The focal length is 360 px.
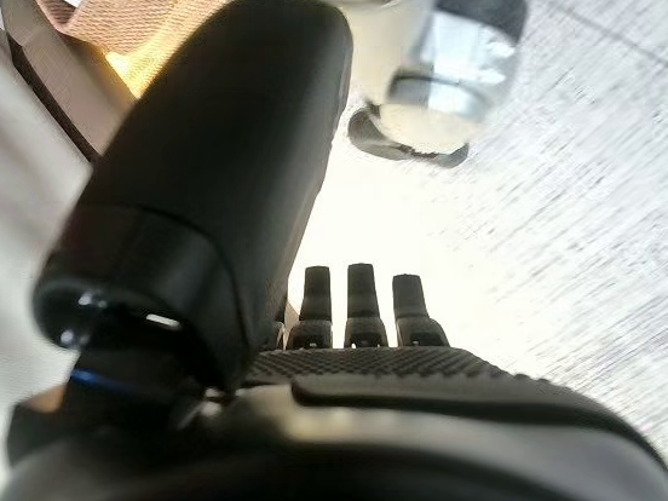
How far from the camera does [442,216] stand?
2.152 ft

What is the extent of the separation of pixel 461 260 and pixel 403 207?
0.139 m

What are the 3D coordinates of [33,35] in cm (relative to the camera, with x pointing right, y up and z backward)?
(-44.0, 31.5, -51.0)

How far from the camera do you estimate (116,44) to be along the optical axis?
586 millimetres

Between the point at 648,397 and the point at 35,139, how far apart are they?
0.996 meters

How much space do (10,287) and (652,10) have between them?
90.9 centimetres

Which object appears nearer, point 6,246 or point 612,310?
point 6,246

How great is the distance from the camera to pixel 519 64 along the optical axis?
1.941ft

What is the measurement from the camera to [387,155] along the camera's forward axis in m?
0.663

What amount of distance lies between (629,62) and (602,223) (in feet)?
0.772

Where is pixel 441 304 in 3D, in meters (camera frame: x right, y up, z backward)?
(0.196, -0.099, -0.681)

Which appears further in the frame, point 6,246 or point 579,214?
point 579,214

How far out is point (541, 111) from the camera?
0.594m

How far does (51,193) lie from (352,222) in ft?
1.540

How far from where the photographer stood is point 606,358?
2.053ft

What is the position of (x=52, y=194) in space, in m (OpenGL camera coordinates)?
(-0.353, 0.071, -0.440)

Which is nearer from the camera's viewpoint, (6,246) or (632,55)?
(6,246)

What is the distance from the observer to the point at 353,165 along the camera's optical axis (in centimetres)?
68.3

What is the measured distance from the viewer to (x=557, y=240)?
61.6 cm

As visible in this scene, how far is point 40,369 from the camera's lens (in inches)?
14.71

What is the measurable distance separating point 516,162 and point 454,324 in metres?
0.296
